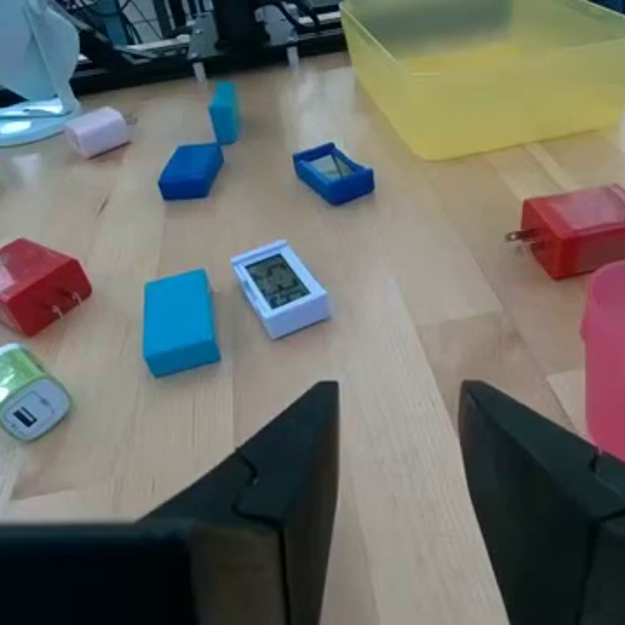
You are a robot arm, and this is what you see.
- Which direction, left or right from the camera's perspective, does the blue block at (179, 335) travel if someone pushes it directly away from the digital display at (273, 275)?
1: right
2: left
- 2
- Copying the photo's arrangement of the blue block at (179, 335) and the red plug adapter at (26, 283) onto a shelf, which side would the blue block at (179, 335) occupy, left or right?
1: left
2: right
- 2
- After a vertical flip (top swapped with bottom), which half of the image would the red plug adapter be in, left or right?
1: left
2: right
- 1
